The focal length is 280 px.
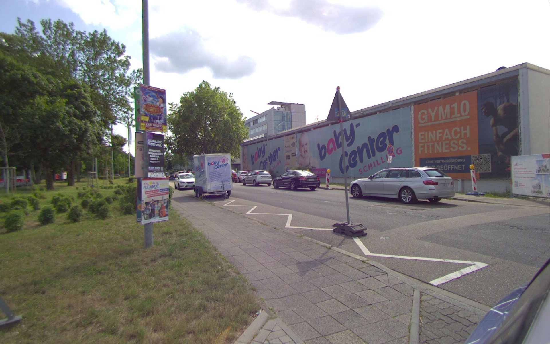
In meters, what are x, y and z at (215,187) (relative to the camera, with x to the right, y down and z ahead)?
(-3.22, 1.05, 16.39)

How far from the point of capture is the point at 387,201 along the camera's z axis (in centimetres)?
1201

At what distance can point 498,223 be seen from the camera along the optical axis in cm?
692

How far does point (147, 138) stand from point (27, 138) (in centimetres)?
2609

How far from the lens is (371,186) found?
1330 cm

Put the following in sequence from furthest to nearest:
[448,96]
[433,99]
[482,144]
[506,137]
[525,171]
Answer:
[433,99]
[448,96]
[482,144]
[506,137]
[525,171]

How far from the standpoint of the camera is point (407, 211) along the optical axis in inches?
358

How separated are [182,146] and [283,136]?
32.6 metres

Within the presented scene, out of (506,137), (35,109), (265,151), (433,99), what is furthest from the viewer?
(265,151)

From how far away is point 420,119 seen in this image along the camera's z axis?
2364cm

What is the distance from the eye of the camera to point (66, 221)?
825 cm

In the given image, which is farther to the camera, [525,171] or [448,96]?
[448,96]

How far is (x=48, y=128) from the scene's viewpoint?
78.2 feet

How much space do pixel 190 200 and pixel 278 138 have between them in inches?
1269

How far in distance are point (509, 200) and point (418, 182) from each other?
15.6 feet

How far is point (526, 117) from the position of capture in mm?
17075

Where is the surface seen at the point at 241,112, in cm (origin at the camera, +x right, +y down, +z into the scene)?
(-755, -1378, 7233)

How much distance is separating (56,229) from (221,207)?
5.80 m

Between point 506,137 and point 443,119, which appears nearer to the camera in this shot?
point 506,137

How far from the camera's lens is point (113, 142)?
4667 centimetres

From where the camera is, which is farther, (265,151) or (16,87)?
(265,151)

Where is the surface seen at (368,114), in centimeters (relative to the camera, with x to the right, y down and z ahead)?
(992, -533, 2904)

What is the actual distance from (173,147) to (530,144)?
66.1 meters
